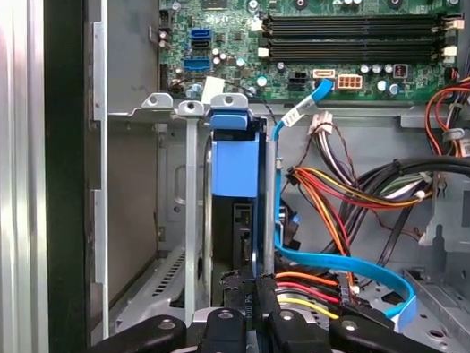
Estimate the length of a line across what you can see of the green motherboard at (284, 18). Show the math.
Actual size ≈ 23.6 cm
Edges: (160, 18), (455, 18)
Size in the image = 455 − 160 = 295 px
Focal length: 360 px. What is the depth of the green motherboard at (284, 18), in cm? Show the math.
Distance from the camera = focal length × actual size ÷ size in the image = 360 × 23.6 ÷ 295 = 28.8 cm
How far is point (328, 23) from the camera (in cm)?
29.0
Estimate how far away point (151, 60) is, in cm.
30.2
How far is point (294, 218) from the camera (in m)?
0.31
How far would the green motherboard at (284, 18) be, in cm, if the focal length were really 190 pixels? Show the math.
Distance from the camera = focal length × actual size ÷ size in the image = 190 × 23.6 ÷ 295 = 15.2 cm
